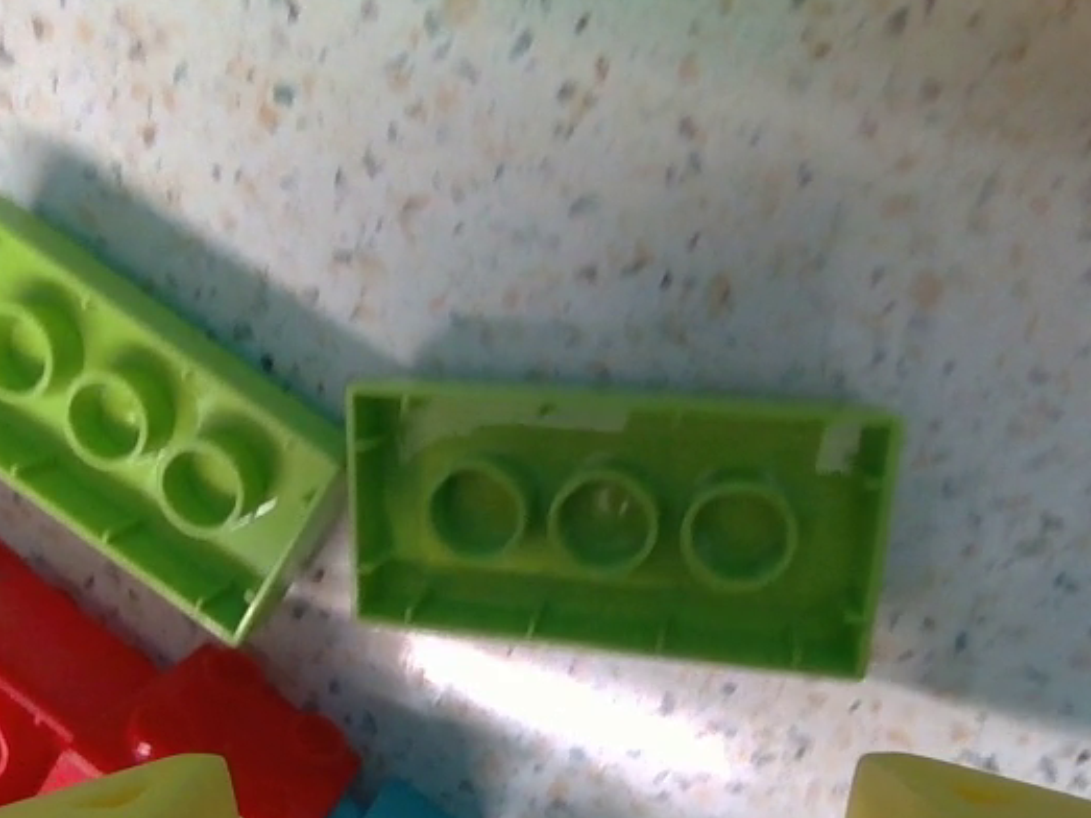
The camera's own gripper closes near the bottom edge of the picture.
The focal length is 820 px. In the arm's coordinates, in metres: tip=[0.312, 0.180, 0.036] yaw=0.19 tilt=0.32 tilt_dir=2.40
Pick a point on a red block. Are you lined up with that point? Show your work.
Red block: pixel (215, 702)
Where the gripper would land: (573, 693)
Offset right in the picture ≈ -0.049 m
Offset up in the picture ≈ 0.001 m
Picture right, in the arm's axes = (cos(yaw), sin(yaw)) = (cos(0.19), sin(0.19)) = (0.982, 0.189)
Picture up, in the arm's axes = (-sin(yaw), cos(yaw)) = (-0.189, 0.982)
Move = offset right * picture right + offset up * picture up = -0.049 * (0.982, 0.189) + 0.001 * (-0.189, 0.982) = (-0.048, -0.008) m
Target = tip + move = (0.312, 0.180) + (-0.048, -0.008) = (0.264, 0.172) m
Distance to move = sqrt((-0.048)^2 + (-0.008)^2) = 0.049 m
Lined up (within 0.02 m)? 0.049 >= 0.02, so no
